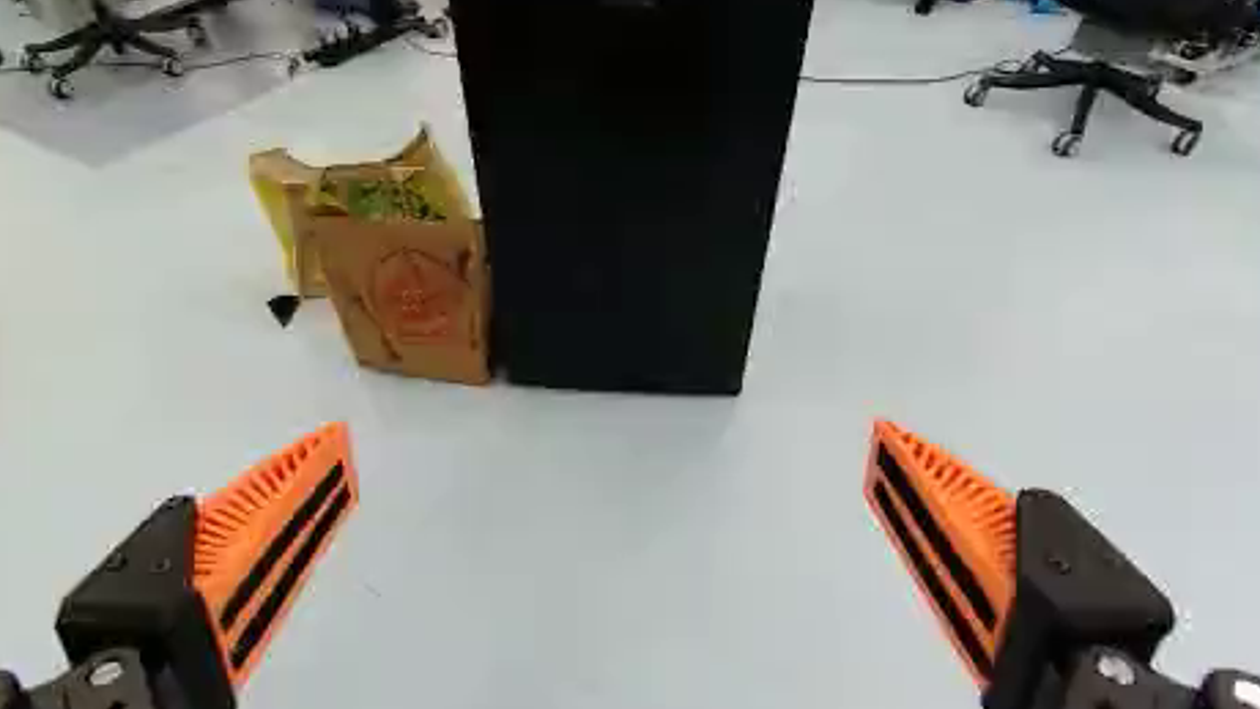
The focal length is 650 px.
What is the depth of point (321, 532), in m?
0.17
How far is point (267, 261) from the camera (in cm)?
156.4
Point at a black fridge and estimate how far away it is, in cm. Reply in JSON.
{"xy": [628, 20], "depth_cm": 80.5}
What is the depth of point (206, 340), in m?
1.36
